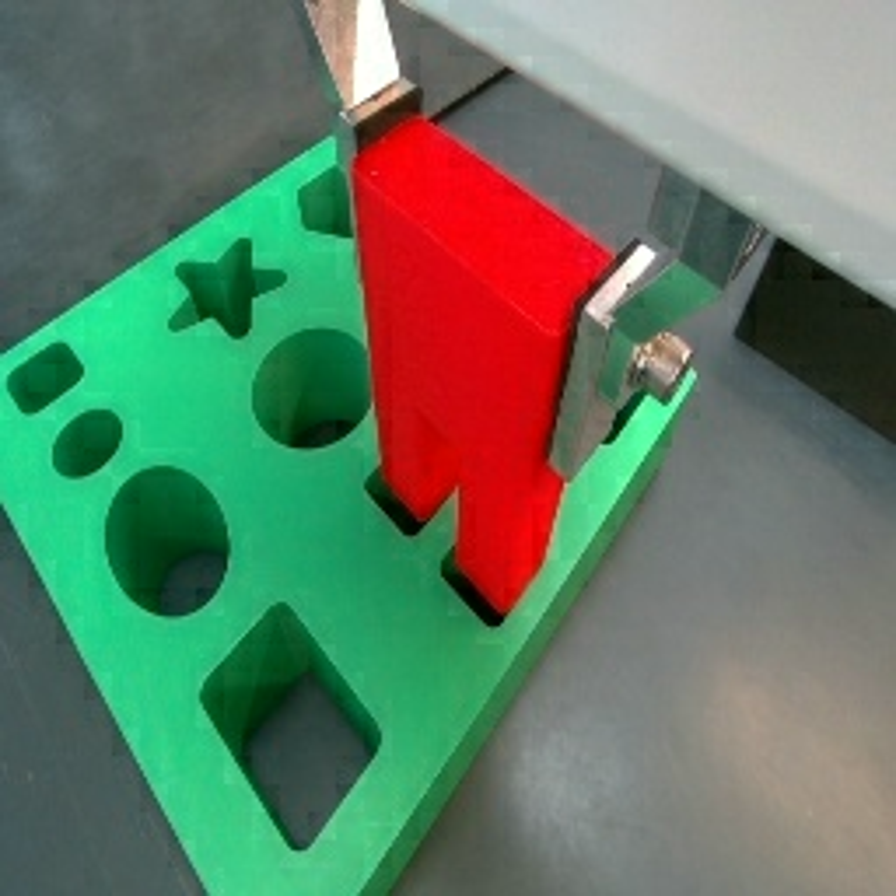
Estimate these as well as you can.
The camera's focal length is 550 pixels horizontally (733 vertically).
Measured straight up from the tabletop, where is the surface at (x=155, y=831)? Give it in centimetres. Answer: Its height is 0.0 centimeters.
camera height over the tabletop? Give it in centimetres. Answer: It's 22.3 centimeters up.
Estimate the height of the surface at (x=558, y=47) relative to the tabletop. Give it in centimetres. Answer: It's 19.0 centimeters up.
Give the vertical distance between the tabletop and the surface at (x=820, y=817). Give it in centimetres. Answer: It's 0.0 centimeters up.
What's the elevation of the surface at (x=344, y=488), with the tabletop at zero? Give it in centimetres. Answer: It's 4.9 centimeters up.
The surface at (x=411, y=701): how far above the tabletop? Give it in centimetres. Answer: Its height is 4.9 centimeters.
